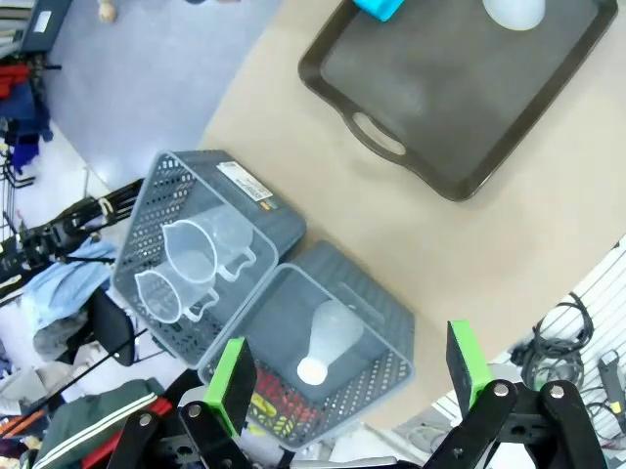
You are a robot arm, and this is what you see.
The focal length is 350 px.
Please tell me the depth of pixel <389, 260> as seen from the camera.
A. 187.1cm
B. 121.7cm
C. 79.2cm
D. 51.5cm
D.
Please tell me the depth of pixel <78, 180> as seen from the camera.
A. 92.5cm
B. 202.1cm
B.
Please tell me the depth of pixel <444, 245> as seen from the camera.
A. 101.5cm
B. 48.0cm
B.
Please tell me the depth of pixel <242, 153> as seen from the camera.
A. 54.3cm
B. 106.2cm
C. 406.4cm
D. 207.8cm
A.
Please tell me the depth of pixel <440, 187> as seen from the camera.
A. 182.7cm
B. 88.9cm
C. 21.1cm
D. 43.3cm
D.
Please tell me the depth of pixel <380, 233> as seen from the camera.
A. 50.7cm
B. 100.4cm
A.
